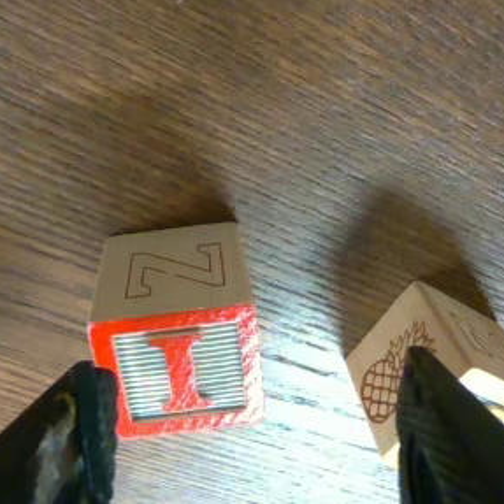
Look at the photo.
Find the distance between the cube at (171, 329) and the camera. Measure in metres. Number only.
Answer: 0.103
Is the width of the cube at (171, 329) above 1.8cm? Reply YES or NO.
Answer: YES.
